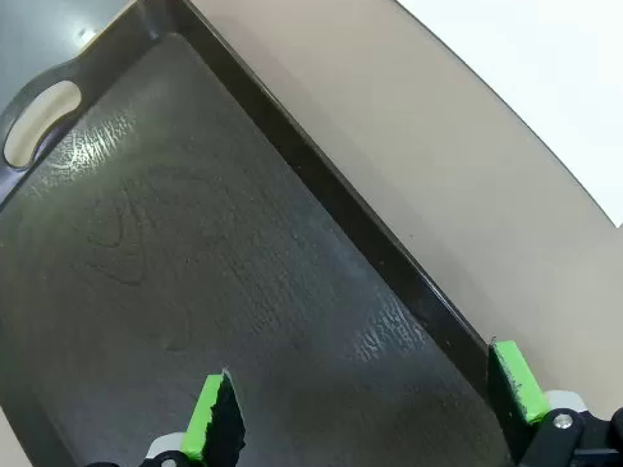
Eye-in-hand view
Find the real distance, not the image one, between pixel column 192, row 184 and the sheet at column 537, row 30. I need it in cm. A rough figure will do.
Straight line: 23 centimeters.
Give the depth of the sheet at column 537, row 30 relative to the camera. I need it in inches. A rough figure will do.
Roughly 9 inches from the viewpoint.
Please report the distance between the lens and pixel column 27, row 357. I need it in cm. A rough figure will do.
The camera is 28 centimeters from pixel column 27, row 357.
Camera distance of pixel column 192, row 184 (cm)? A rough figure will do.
Around 26 centimeters.
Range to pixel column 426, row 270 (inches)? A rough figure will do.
Depth: 9 inches.
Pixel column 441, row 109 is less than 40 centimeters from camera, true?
Yes.
